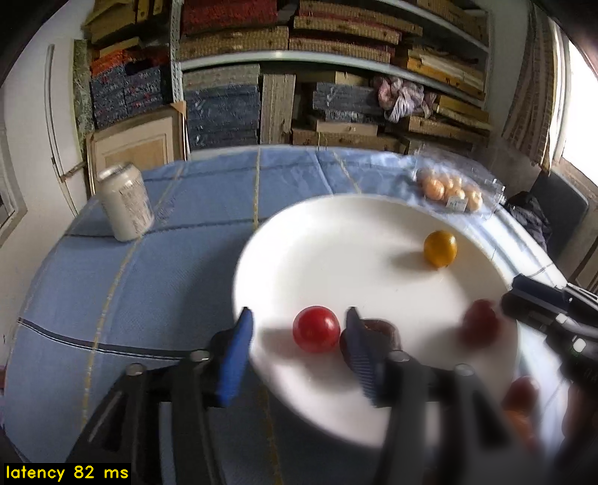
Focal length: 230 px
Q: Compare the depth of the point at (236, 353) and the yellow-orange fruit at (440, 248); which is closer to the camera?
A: point at (236, 353)
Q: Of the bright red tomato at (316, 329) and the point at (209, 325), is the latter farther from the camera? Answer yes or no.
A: Yes
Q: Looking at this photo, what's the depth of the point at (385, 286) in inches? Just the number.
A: 7.8
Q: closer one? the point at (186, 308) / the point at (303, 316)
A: point at (303, 316)
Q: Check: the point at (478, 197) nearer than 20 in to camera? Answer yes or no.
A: Yes
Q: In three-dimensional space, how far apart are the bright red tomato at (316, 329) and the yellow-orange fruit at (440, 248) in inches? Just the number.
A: 6.2
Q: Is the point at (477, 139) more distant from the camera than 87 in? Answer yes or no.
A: No
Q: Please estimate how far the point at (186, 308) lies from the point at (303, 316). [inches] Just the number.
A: 4.3
